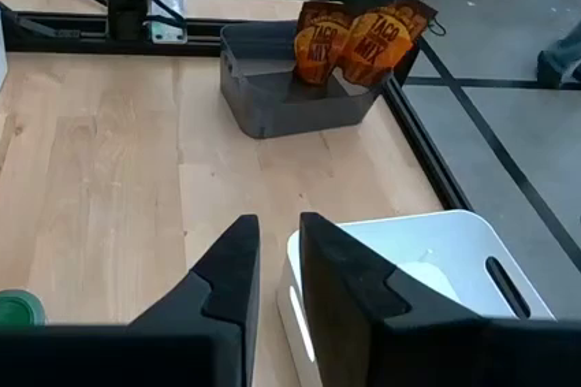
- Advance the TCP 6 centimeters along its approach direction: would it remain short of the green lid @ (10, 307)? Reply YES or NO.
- YES
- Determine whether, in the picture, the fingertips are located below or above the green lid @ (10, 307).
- above
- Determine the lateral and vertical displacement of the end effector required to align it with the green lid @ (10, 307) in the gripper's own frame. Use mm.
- 146 millimeters to the left, 124 millimeters down
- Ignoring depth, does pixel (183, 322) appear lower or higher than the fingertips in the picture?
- lower
